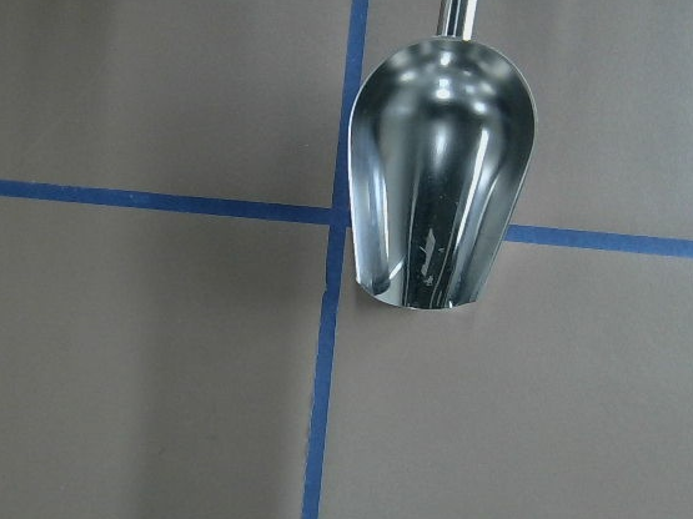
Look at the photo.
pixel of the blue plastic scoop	No blue plastic scoop in this image.
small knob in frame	No.
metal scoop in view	Yes.
